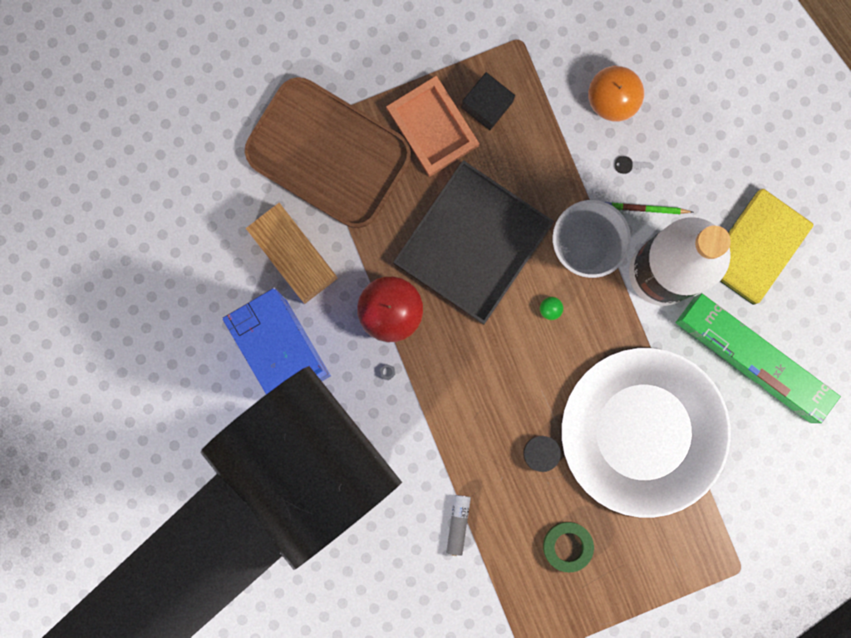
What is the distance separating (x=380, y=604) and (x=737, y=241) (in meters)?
0.564

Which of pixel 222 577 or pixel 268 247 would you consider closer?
pixel 222 577

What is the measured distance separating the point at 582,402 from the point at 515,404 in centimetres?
7.5

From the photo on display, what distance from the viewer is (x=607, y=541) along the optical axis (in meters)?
1.747

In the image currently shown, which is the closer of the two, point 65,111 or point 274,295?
point 274,295

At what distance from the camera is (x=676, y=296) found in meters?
1.635

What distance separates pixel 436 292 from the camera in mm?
1749

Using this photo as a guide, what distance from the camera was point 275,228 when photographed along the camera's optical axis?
5.632 feet

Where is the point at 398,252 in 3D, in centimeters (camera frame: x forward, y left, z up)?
(176.6, 3.0, 7.4)

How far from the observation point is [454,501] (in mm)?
1736

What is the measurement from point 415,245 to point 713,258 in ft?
1.317

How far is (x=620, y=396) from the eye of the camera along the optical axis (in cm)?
175.4

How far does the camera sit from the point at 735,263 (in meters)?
1.745

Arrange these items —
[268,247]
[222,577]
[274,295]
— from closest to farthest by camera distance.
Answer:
[222,577] < [274,295] < [268,247]

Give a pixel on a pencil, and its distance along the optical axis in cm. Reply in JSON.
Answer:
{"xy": [649, 208], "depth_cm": 176.6}

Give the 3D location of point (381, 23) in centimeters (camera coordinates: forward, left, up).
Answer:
(178.4, 4.9, 33.5)

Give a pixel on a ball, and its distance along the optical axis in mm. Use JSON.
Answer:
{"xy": [551, 308], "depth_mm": 1737}

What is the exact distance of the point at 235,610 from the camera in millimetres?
1739

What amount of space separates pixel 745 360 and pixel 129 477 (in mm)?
690
